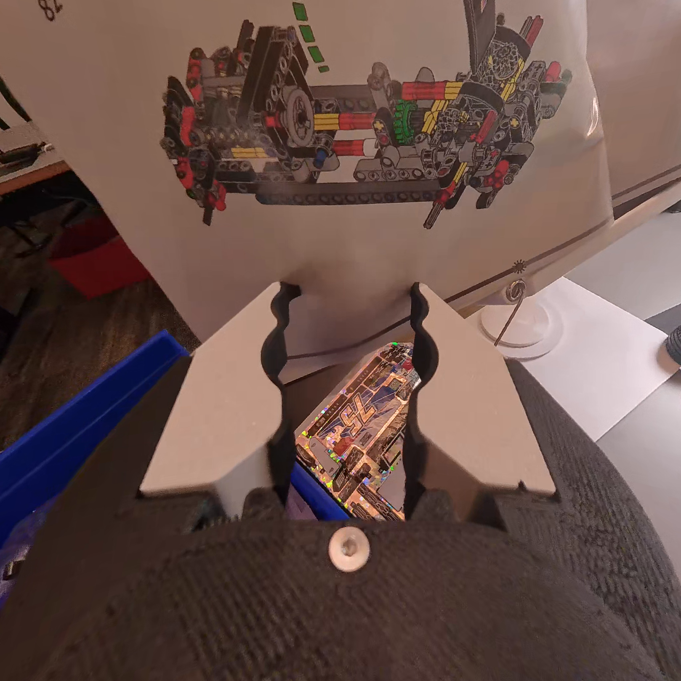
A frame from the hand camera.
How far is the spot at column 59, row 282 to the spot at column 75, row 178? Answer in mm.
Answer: 1183 millimeters
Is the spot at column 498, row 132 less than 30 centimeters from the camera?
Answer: Yes
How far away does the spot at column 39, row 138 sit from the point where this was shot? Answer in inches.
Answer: 49.2 inches
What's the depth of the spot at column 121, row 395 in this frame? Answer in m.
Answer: 0.291 meters
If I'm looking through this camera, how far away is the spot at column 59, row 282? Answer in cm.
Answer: 204.0 centimeters
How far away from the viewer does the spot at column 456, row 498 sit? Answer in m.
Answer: 0.068 meters
